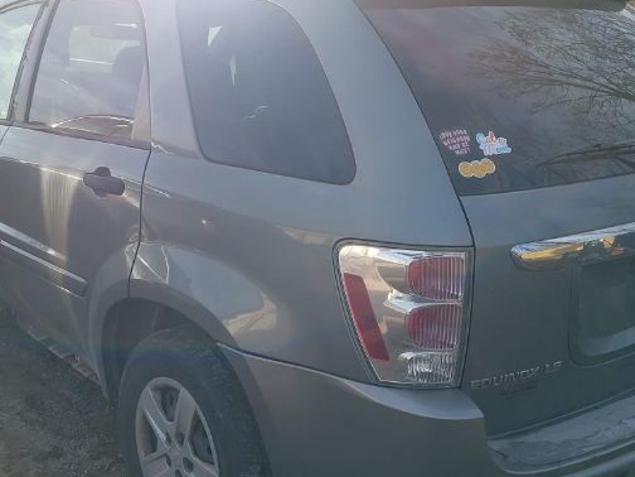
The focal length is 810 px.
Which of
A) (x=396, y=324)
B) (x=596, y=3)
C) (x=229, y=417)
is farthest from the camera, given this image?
(x=596, y=3)

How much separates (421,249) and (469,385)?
1.16 ft

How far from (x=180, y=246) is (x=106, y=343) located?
26.0 inches

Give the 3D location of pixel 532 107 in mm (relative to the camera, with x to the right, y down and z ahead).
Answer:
(573, -347, 2173)

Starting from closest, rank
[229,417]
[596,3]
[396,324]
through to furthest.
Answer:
[396,324], [229,417], [596,3]

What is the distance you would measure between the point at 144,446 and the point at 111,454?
644mm

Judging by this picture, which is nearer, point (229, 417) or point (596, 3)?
point (229, 417)

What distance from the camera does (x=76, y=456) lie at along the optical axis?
126 inches

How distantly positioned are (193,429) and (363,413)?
72 centimetres

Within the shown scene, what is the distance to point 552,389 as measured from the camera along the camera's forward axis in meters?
2.08

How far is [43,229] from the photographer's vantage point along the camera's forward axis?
3.12 meters

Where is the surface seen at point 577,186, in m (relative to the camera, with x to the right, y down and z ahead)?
(0.67, -0.13, 2.09)

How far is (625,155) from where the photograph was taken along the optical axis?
2.25m

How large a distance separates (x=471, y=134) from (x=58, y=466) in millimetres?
2123

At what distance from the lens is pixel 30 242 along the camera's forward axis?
3233mm

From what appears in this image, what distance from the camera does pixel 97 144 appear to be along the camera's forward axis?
2809 millimetres

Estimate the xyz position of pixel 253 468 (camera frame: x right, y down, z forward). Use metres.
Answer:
(-0.18, 0.64, 2.23)

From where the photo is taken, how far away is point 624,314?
2.22 m

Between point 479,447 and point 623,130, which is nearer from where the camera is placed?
point 479,447

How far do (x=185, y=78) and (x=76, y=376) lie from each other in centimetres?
198

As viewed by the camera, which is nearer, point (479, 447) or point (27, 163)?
point (479, 447)

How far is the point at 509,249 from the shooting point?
1.91 meters

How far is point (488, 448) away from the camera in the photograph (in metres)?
1.91
